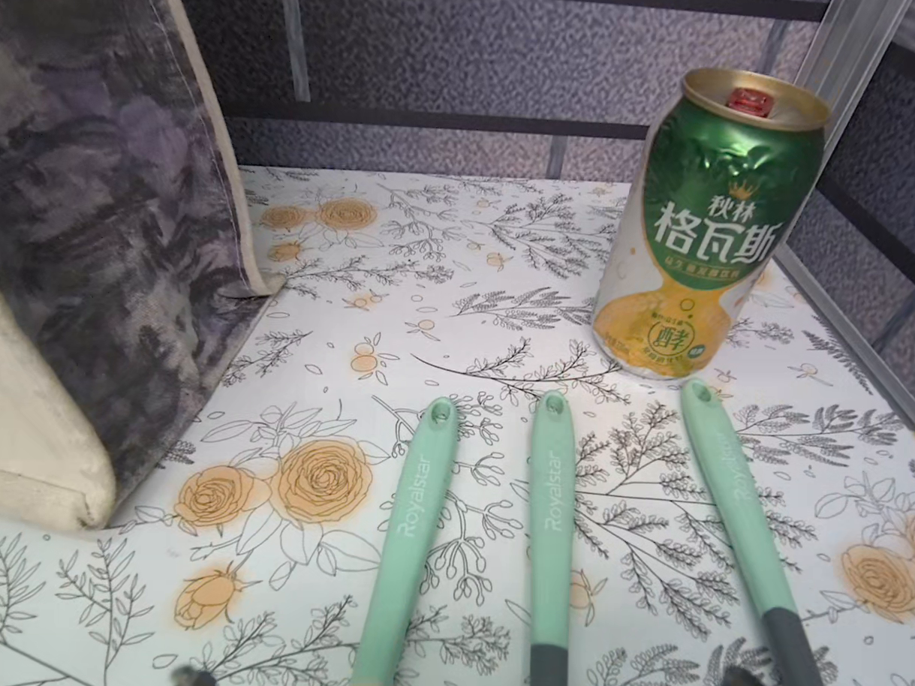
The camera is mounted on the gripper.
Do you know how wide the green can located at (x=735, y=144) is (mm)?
About 60 millimetres.
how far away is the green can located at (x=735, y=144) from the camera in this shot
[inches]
Roughly 7.0 inches.
